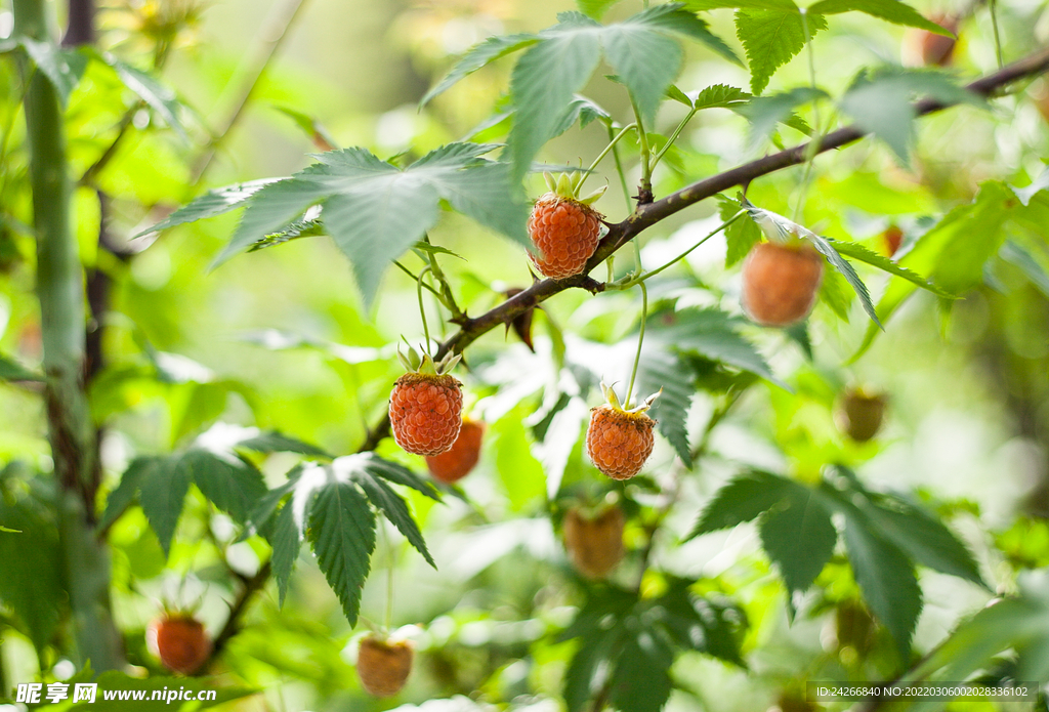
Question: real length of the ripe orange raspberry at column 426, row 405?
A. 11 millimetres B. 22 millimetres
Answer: B

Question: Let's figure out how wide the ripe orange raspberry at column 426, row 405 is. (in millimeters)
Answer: 15 millimetres

